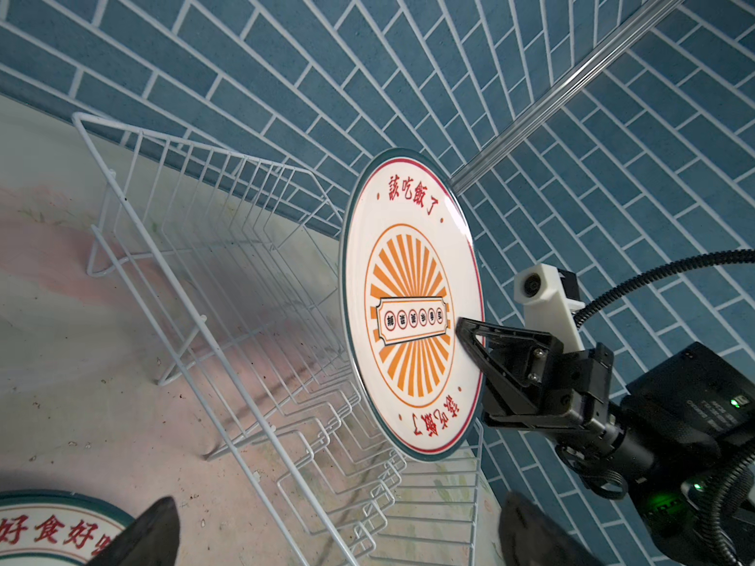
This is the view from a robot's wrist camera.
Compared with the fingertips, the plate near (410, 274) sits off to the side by 4.8cm to the right.
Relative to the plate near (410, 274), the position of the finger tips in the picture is lower.
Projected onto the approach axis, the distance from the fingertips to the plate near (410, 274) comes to 13.4cm.
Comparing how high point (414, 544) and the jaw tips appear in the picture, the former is lower.
